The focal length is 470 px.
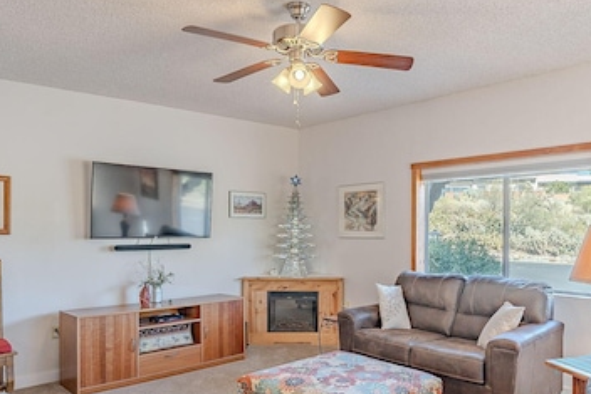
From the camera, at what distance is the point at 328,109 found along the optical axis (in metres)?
5.22

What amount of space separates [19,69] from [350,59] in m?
2.89

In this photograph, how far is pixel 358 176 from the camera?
5.46 metres

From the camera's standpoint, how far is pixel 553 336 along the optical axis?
129 inches

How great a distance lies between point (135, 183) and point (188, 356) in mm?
1783

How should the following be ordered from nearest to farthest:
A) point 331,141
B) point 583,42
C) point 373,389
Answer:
point 373,389 → point 583,42 → point 331,141

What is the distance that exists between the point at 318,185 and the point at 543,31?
3429mm

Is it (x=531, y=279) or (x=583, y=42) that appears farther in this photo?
(x=531, y=279)

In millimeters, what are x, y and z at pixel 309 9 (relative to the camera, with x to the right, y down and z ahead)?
(97, -1071, 2771)

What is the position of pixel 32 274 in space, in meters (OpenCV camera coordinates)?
(-2.32, 0.71, 4.36)

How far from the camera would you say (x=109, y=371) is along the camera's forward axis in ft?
13.4

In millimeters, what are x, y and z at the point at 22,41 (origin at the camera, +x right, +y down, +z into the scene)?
(-1830, -1045, 3433)

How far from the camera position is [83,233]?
4.65 m

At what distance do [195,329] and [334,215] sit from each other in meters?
2.13

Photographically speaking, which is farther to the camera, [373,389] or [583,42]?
[583,42]

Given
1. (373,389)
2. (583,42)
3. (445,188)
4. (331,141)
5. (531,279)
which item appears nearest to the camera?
(373,389)

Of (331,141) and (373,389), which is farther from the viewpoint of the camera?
(331,141)

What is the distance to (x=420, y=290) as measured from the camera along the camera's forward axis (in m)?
4.16

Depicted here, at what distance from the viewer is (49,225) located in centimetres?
449

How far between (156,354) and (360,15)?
3.40 metres

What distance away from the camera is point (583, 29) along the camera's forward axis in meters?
2.92

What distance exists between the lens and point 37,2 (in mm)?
2850

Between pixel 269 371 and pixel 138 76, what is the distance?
2.71m
